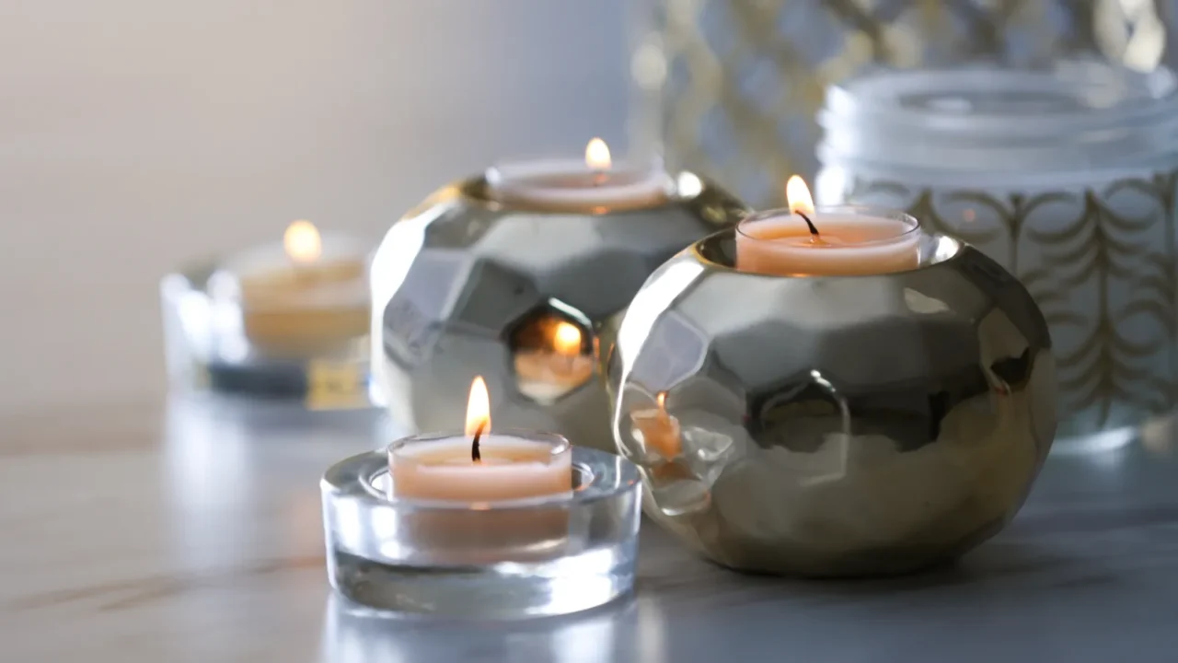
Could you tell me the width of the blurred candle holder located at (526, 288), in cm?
8.4cm
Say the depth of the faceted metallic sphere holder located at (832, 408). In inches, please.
20.8in
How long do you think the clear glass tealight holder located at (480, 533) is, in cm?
6.1cm
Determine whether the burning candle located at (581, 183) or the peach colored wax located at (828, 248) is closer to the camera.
The peach colored wax
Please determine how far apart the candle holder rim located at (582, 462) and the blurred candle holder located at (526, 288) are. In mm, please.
60mm
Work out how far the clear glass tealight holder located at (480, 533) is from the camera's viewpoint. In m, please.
0.523m
